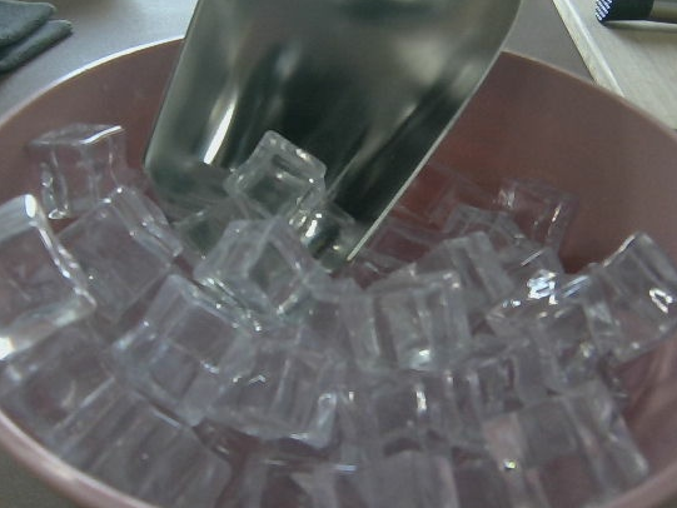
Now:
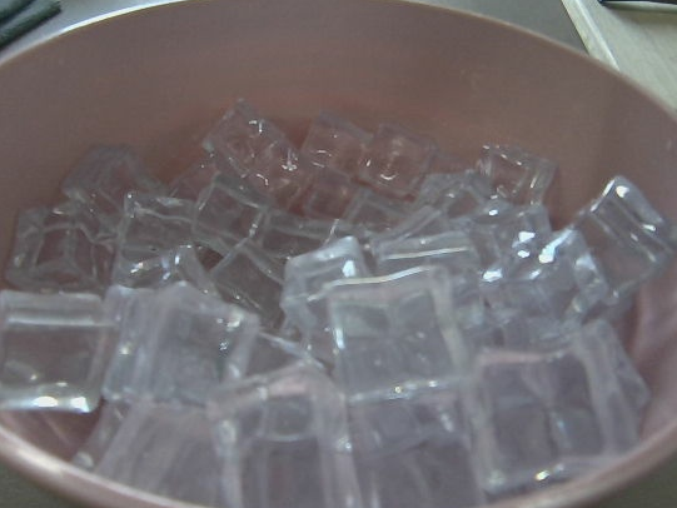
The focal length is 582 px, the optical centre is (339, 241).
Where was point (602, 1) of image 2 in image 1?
[602, 21]
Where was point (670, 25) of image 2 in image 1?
[669, 44]
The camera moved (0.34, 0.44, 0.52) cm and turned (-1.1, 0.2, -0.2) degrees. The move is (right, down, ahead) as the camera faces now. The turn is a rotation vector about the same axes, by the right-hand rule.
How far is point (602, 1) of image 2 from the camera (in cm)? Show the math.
Match in image 1: (602, 21)
Lens distortion: small
With the camera's turn undone = (602, 21) rotated by (1.1, -0.2, 0.2) degrees = (602, 9)
Disparity in y = 9 − 1 = 8 px, too small to triangulate
Depth by eye ≈ 46.4 cm
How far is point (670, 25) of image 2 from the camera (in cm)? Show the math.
Match in image 1: (669, 44)
Lens distortion: small
With the camera's turn undone = (669, 44) rotated by (1.1, -0.2, 0.2) degrees = (669, 33)
Disparity in y = 33 − 25 = 8 px, too small to triangulate
Depth by eye ≈ 43.6 cm
